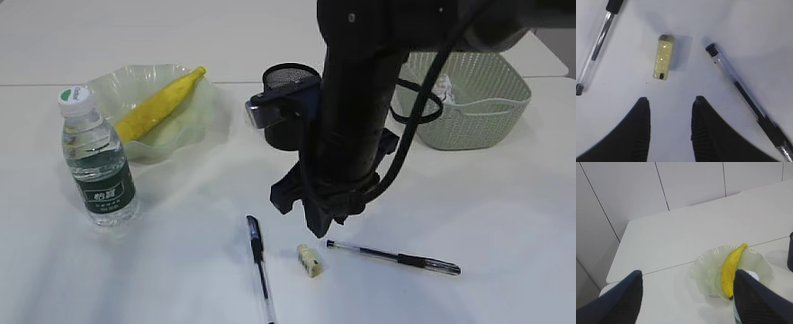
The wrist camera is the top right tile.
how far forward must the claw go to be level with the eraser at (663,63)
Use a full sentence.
Along the tool axis, the eraser at (663,63) sits beyond the tool tip by 54 millimeters.
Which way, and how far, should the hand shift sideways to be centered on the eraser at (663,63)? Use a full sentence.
Centering the tool tip on the eraser at (663,63) calls for a sideways translation of 4 millimeters left.
